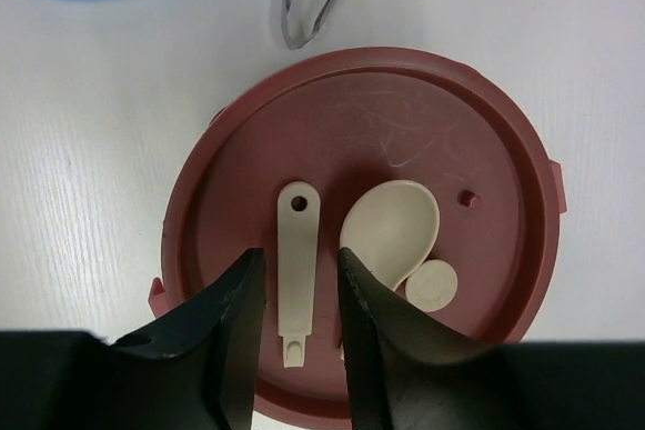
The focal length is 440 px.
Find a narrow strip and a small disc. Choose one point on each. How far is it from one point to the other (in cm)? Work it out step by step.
Narrow strip: at (298, 270), depth ≈ 15.8 cm
Small disc: at (433, 286), depth ≈ 16.2 cm
Gap across the image ≈ 5.1 cm
Depth gap = 16.2 - 15.8 = 0.4 cm
Straight-line distance = sqrt(gap across the image^2 + depth gap^2) = sqrt(5.1^2 + 0.4^2) = 5.1 cm
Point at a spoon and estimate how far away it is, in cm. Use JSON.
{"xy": [395, 219], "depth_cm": 14.8}
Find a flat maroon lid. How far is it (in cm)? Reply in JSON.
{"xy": [379, 125], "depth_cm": 15.1}
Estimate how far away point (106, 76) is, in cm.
28.4
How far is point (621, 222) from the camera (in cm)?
35.5
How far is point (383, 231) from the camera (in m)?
0.150
